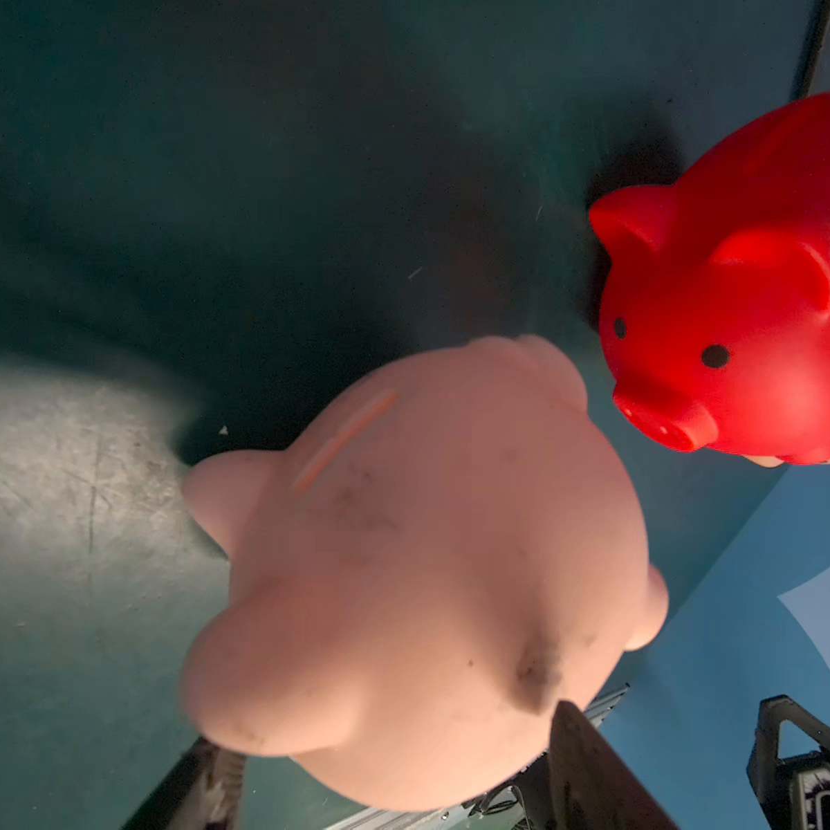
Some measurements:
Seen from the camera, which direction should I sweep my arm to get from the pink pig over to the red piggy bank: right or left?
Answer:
Right.
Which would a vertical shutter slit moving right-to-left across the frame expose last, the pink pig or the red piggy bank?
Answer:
The pink pig.
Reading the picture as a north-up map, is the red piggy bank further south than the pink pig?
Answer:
No.
